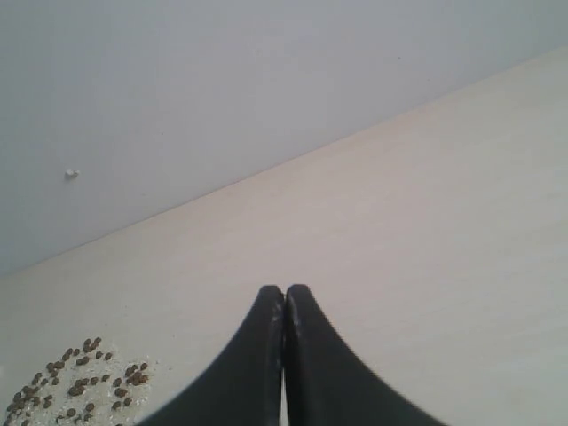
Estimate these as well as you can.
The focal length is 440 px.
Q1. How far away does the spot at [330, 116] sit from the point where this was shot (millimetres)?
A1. 666 millimetres

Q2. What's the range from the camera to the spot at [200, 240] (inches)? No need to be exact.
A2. 24 inches

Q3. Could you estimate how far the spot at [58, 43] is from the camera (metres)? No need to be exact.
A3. 0.63 metres

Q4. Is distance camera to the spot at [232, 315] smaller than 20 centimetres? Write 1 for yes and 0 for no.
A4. 0

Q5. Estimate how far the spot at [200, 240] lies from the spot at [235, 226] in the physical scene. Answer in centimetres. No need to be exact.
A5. 6 centimetres

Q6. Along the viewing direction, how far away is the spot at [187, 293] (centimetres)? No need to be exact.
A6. 52 centimetres

